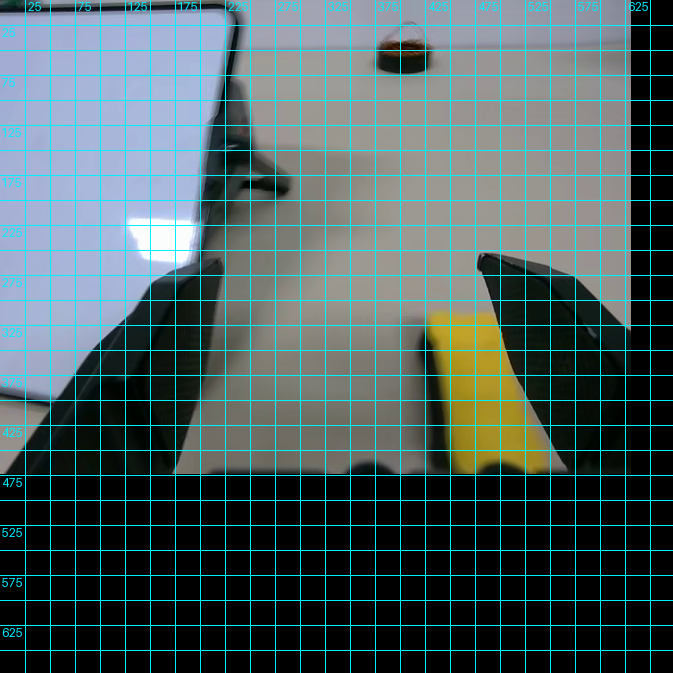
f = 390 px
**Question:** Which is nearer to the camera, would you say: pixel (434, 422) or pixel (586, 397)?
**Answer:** pixel (586, 397)

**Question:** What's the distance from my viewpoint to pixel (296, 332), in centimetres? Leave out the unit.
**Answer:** 20.4

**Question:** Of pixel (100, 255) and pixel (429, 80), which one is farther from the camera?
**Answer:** pixel (429, 80)

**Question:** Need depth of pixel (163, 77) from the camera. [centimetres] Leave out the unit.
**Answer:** 20.3

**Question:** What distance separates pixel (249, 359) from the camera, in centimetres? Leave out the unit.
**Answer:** 19.3

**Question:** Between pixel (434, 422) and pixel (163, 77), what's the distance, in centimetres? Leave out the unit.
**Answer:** 21.3

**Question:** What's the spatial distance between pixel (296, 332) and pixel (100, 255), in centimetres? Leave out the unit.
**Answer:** 10.5

